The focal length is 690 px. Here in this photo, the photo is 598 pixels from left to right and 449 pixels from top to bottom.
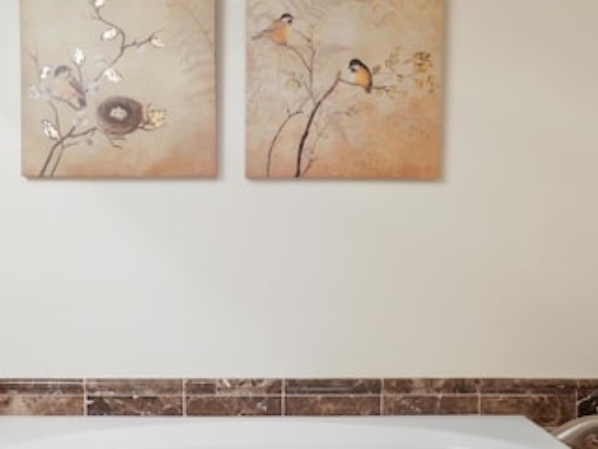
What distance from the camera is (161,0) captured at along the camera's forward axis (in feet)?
6.60

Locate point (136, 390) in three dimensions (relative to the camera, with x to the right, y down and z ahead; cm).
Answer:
(-49, 50, 205)

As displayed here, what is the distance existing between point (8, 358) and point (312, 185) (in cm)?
107

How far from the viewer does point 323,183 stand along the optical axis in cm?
212

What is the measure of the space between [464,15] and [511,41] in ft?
0.53

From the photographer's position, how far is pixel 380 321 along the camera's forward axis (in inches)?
84.5

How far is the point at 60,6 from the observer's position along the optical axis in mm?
1986

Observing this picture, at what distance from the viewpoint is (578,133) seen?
2.21 metres

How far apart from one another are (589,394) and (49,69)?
6.23ft

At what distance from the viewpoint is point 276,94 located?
2070 millimetres

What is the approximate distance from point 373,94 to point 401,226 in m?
0.41

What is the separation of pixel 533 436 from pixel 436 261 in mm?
551

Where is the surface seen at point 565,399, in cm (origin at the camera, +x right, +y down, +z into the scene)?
(80, 53, 221)

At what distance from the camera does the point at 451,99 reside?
2158 mm

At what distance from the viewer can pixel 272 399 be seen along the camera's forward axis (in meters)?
2.10

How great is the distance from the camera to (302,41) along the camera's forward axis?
2076mm

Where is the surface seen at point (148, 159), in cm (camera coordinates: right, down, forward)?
(-45, -19, 202)

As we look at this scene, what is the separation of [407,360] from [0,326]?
1.24 meters
